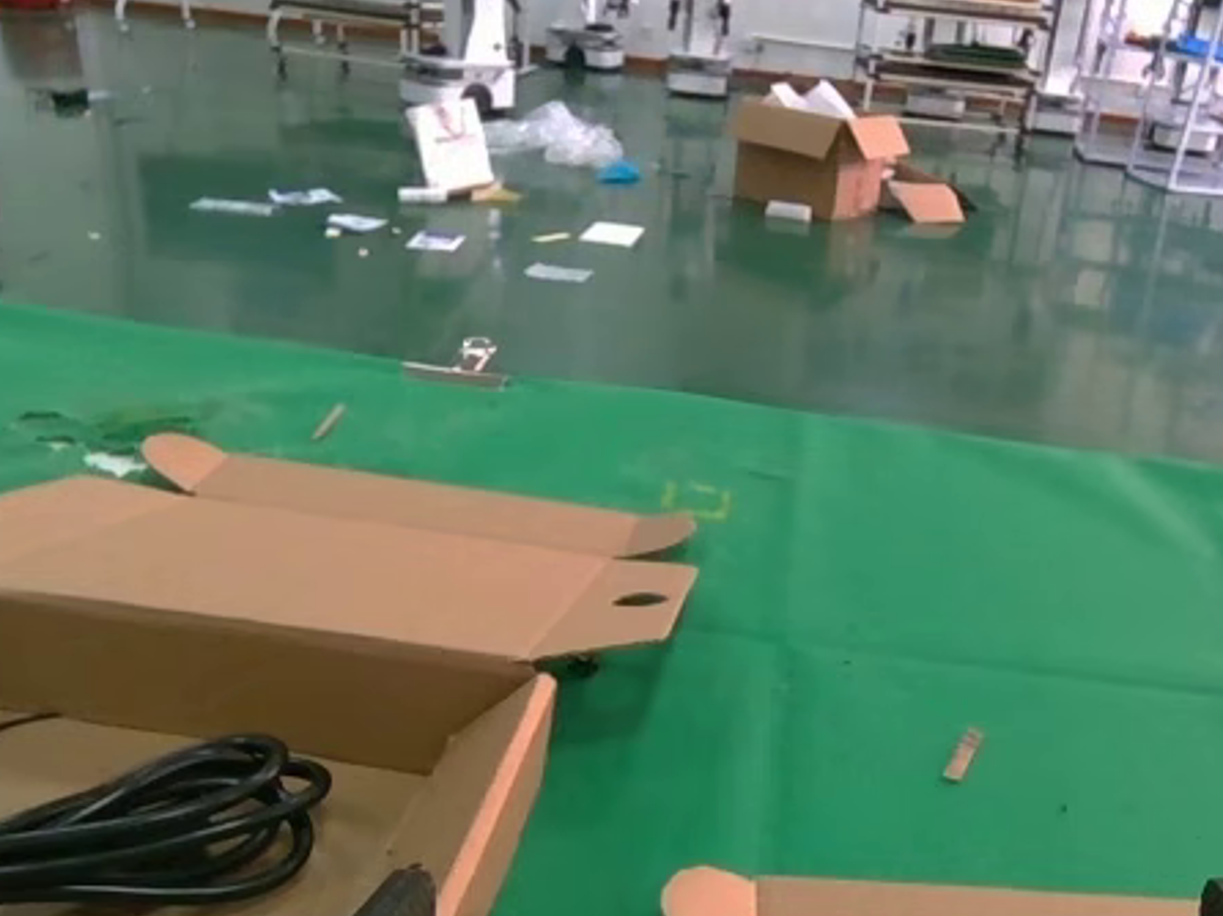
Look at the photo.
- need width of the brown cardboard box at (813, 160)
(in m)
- 0.34 meters
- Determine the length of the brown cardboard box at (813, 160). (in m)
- 0.57 meters
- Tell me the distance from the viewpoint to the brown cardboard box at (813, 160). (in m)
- 4.09 meters
